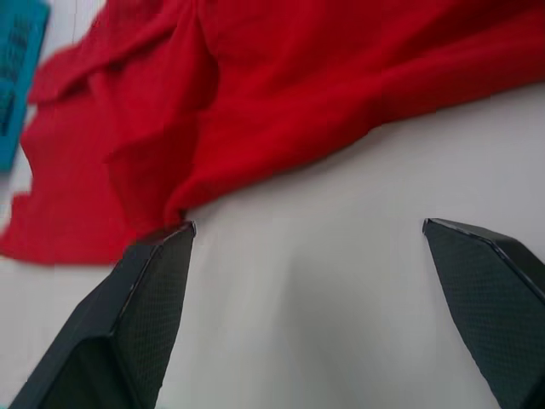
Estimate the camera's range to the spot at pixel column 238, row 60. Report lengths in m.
The spot at pixel column 238, row 60 appears at a camera distance of 0.159 m.
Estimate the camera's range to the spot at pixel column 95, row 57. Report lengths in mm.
Seen from the camera, the spot at pixel column 95, row 57 lies at a depth of 243 mm.
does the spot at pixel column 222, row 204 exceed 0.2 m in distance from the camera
Nope.
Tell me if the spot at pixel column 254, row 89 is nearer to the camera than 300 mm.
Yep.
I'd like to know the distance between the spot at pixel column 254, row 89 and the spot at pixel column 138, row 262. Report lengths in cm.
A string stretched from the spot at pixel column 254, row 89 to the spot at pixel column 138, row 262 would measure 10.4 cm.
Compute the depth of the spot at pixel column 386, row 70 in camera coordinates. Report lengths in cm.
The spot at pixel column 386, row 70 is at a depth of 11.2 cm.
